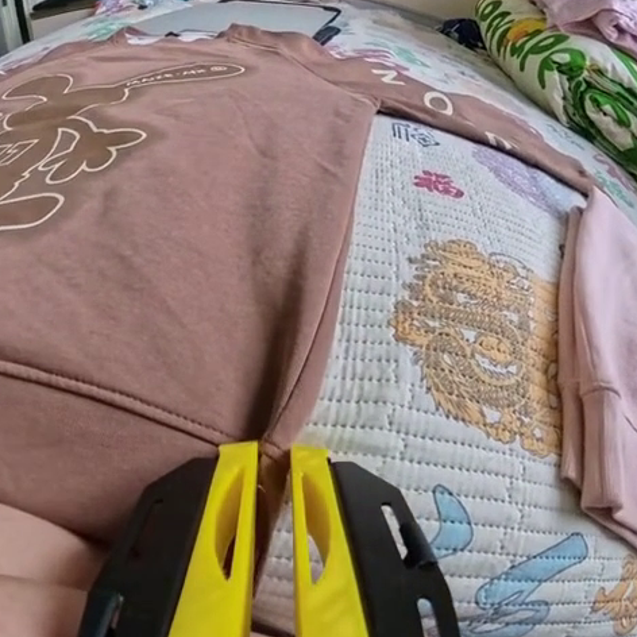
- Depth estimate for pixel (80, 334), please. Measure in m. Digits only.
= 0.179
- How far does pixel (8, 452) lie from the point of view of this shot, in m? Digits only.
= 0.145
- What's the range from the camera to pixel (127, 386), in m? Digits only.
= 0.168
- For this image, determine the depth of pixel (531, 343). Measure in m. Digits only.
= 0.263
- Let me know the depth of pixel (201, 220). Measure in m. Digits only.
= 0.247
